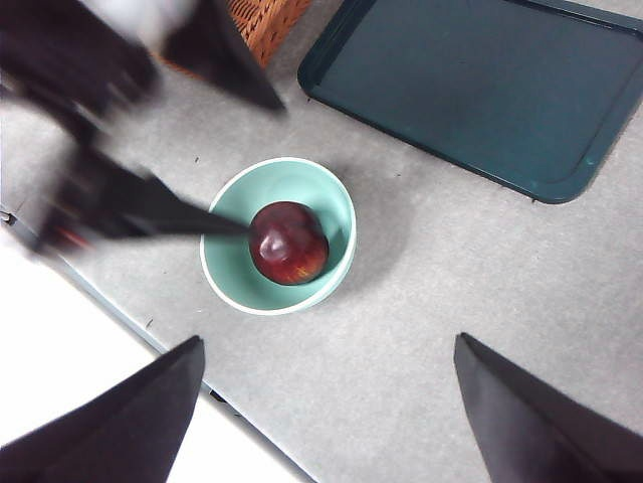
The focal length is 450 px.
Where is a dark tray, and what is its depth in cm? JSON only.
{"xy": [518, 91], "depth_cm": 36.3}
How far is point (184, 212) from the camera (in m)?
0.217
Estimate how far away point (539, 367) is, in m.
0.303
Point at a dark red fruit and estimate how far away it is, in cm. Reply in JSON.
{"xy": [288, 244], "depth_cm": 31.8}
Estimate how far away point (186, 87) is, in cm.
47.3
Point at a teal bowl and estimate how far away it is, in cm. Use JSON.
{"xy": [297, 180], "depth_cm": 35.4}
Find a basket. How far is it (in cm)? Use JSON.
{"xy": [264, 22], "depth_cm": 38.7}
